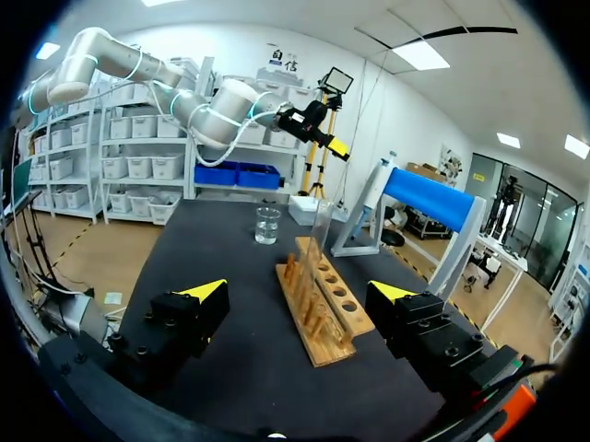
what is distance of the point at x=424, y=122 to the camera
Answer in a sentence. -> That's 285 centimetres.
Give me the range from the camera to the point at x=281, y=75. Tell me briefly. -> Approximately 196 centimetres.
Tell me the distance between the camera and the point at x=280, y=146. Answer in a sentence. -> Its depth is about 180 centimetres.
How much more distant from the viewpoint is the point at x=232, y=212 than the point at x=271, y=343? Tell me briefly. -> About 43 centimetres.
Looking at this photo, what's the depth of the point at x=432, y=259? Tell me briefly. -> 183 centimetres, roughly.
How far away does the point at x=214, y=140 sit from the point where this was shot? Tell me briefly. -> Roughly 40 centimetres.
